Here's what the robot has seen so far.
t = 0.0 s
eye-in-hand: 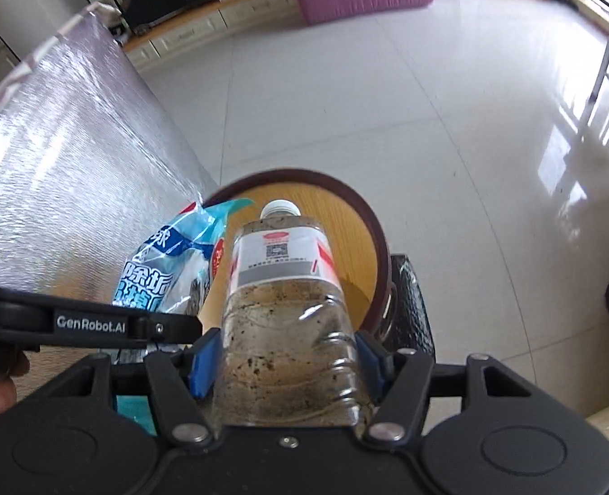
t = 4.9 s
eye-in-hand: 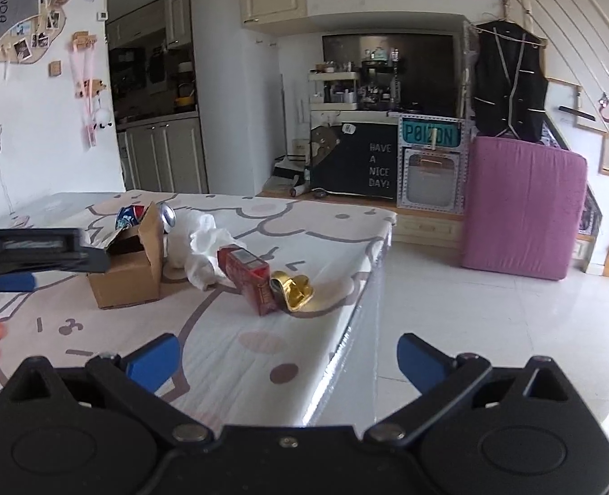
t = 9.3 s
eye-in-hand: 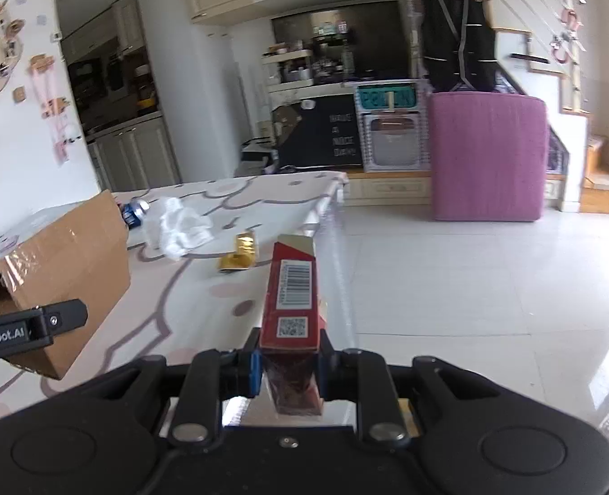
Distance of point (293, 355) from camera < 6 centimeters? No.
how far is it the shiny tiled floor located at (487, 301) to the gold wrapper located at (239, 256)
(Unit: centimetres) 127.2
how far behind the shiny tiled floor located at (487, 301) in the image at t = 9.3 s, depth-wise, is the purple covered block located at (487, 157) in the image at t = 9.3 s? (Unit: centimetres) 34.7
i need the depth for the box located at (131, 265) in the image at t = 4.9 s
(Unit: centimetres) 35.6
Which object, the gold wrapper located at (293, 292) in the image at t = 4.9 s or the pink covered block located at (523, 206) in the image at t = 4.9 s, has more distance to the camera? pink covered block
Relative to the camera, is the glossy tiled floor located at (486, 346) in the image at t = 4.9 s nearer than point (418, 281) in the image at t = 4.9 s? Yes.
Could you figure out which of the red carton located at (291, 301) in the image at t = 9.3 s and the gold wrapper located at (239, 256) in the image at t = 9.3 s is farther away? gold wrapper
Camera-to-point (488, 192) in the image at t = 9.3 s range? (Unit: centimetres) 173.9
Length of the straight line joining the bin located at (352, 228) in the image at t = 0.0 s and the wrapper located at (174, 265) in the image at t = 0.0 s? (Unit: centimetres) 16.7
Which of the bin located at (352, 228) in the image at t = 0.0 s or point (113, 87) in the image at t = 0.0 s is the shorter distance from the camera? bin located at (352, 228) in the image at t = 0.0 s
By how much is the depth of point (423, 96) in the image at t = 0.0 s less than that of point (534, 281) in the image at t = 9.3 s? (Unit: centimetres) 23.4
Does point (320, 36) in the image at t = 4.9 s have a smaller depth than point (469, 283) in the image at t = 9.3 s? No.
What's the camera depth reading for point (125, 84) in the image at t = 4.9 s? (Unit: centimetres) 294.4
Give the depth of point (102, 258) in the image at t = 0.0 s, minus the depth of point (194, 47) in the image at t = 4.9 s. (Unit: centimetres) -170.3
